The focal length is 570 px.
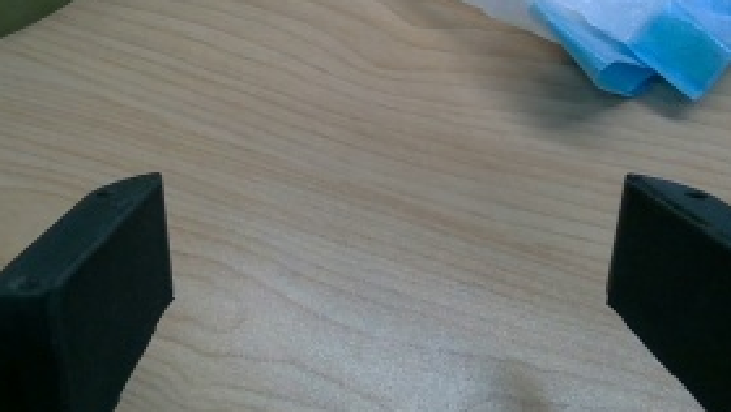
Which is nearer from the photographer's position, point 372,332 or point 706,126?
point 372,332

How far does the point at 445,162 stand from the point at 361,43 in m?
0.06

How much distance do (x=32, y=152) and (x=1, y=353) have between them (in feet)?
0.38

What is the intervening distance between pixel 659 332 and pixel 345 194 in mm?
85

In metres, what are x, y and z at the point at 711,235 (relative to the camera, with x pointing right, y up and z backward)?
(0.045, -0.004, -0.077)

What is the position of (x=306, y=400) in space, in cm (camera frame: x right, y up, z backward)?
(-1.3, -4.1, -12.2)

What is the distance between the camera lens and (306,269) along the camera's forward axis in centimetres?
14.0

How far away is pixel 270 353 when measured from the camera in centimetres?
12.8

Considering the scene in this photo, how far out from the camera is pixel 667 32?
17.5 cm

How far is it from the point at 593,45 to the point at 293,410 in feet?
0.41

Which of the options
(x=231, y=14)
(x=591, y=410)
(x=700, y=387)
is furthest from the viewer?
(x=231, y=14)

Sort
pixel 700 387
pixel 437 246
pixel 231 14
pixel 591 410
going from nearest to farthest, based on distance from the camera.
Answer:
pixel 700 387 → pixel 591 410 → pixel 437 246 → pixel 231 14

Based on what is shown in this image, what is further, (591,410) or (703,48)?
(703,48)

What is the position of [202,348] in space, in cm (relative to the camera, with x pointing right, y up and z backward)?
(-3.7, -3.2, -12.8)

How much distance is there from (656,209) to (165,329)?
10.3cm

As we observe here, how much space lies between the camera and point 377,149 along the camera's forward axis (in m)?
0.16

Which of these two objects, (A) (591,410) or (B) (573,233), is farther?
(B) (573,233)

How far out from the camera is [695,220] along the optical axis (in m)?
0.08

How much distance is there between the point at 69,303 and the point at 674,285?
0.266 feet

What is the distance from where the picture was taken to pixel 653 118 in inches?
6.79

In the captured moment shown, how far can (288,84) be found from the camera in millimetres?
178

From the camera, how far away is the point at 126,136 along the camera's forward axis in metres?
0.16

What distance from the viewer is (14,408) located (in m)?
0.06
